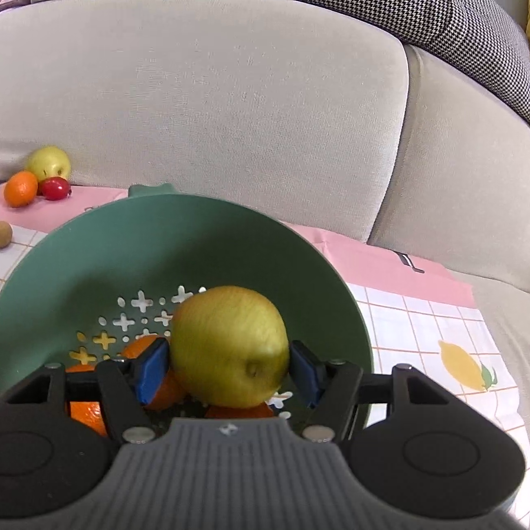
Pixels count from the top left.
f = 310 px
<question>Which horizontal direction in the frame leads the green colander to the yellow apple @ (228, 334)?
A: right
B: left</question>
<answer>A: right</answer>
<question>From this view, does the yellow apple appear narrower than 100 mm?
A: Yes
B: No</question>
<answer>A: Yes</answer>
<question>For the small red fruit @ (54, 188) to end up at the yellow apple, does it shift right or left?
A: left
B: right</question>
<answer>B: right</answer>
